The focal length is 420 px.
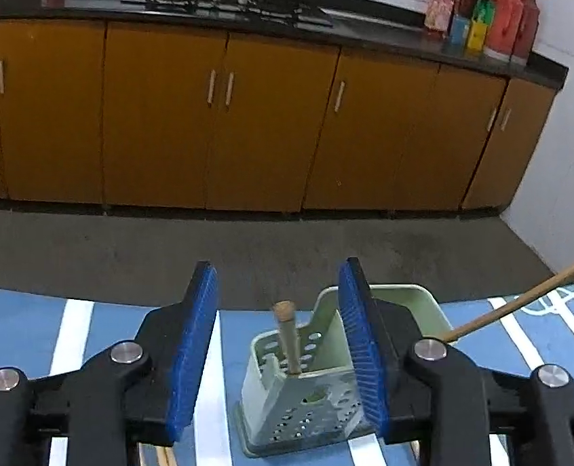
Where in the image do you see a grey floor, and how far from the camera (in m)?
[144, 241], 1.428 m

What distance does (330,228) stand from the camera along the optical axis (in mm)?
1719

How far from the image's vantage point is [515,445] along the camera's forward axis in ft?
0.23

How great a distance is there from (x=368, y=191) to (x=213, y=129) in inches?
27.54

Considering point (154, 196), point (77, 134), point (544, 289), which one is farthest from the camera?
point (154, 196)

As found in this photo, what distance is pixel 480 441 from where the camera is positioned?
0.196ft

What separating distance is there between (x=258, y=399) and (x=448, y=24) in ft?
6.65

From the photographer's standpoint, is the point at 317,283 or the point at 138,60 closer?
the point at 138,60

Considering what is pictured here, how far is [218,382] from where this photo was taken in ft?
1.21

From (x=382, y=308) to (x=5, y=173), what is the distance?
155.4cm

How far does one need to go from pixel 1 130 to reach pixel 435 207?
181.5cm

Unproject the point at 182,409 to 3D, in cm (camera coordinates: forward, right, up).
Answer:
(7.7, -2.0, -3.6)

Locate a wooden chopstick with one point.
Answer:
(289,334)

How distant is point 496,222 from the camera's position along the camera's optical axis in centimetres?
204.8

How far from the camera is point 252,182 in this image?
5.033 feet

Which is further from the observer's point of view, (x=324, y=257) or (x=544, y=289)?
(x=324, y=257)

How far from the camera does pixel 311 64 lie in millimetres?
1294

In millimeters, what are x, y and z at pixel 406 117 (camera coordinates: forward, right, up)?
(1515, 459, 431)

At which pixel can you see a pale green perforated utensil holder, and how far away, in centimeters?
(315, 393), 25.5 centimeters

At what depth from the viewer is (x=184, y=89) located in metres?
1.24
